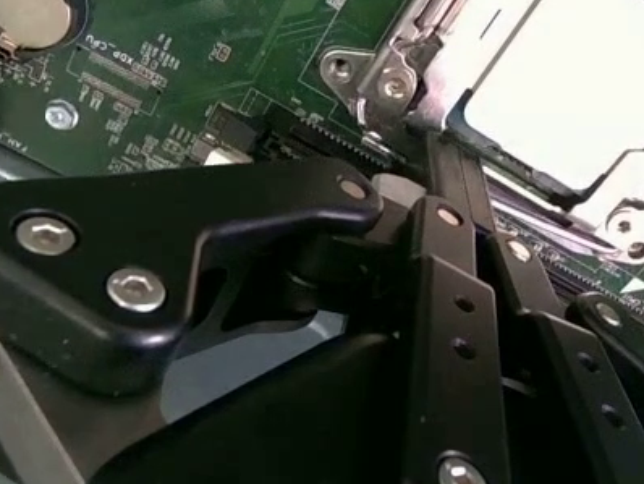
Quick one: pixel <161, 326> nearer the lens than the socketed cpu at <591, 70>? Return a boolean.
true
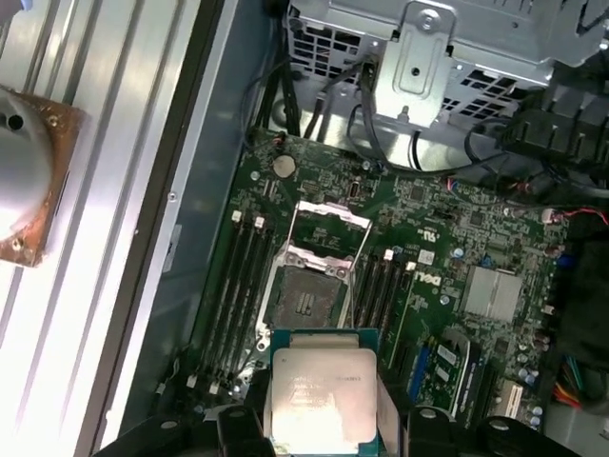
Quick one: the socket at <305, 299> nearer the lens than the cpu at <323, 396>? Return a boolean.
false
